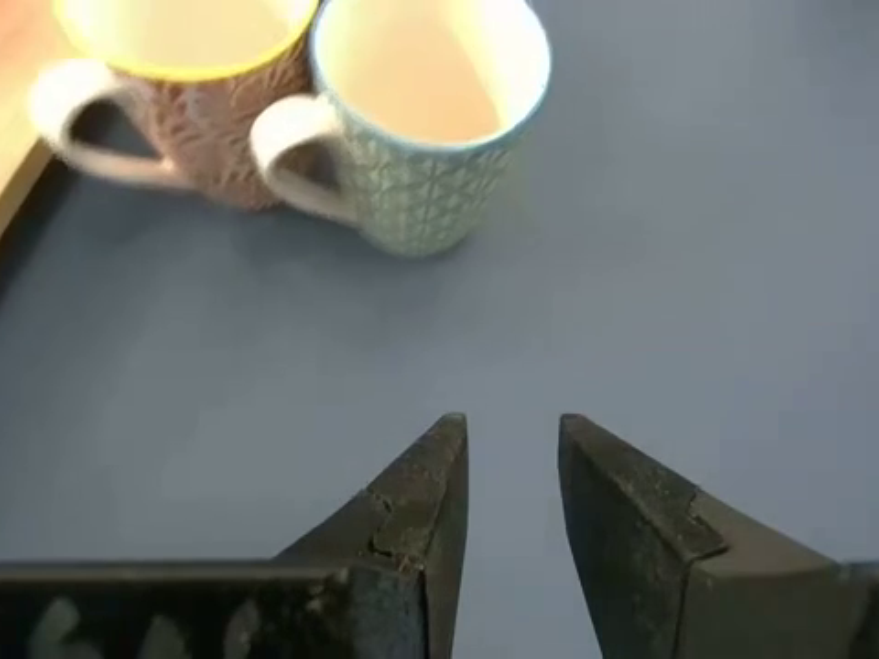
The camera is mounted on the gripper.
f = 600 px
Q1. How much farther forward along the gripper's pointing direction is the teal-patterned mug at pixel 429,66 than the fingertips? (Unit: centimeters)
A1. Estimated 17.1 cm.

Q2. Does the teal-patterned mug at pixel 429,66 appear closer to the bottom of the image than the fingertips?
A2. No.

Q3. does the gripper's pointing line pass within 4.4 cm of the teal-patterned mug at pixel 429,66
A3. No

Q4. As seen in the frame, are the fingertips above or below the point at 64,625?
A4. In the frame, the fingertips are above the point at 64,625.

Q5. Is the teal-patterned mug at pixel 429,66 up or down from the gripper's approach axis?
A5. The gripper should go up.

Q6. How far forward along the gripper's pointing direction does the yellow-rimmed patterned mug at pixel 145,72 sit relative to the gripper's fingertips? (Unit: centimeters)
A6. 11.4 cm forward.

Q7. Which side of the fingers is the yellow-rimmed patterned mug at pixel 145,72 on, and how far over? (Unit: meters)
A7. About 0.114 m to the left, I think.

